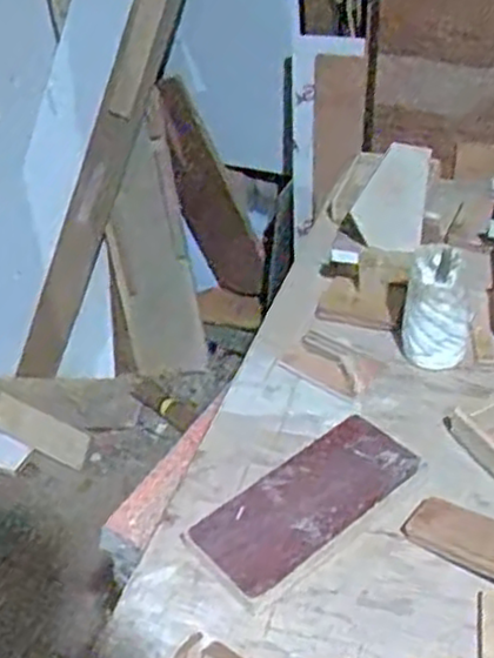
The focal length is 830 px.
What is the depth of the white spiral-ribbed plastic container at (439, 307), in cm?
82.7
